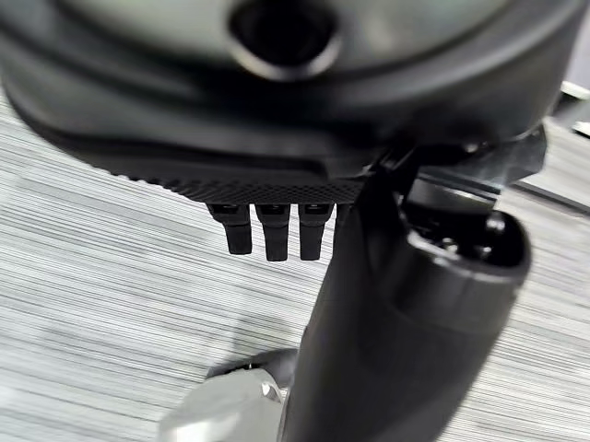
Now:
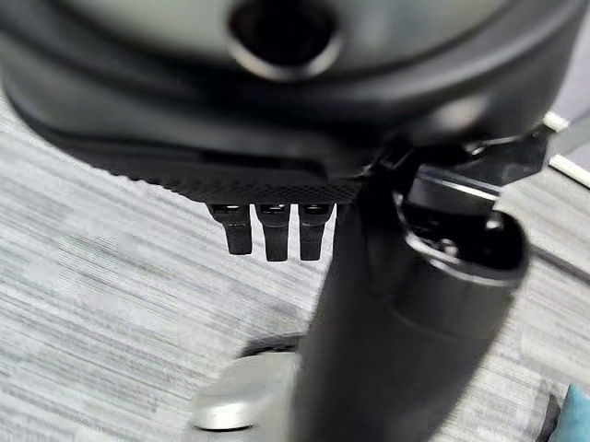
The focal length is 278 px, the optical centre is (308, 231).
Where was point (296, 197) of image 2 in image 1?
on the gripper
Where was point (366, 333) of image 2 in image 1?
on the gripper
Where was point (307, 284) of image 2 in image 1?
hidden
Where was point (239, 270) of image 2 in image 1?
hidden
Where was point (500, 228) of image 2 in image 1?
on the gripper
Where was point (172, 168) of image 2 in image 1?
on the gripper
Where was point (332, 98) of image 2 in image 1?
on the gripper
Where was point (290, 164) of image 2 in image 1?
on the gripper
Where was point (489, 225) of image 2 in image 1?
on the gripper
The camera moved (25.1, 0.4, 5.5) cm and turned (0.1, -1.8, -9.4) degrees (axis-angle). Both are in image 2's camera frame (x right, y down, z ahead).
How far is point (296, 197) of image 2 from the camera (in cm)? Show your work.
Same point in image 1: it moves with the camera, so can't triangulate
Depth ≈ 8.1 cm
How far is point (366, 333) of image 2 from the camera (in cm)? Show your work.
Same point in image 1: it moves with the camera, so can't triangulate
Depth ≈ 7.3 cm
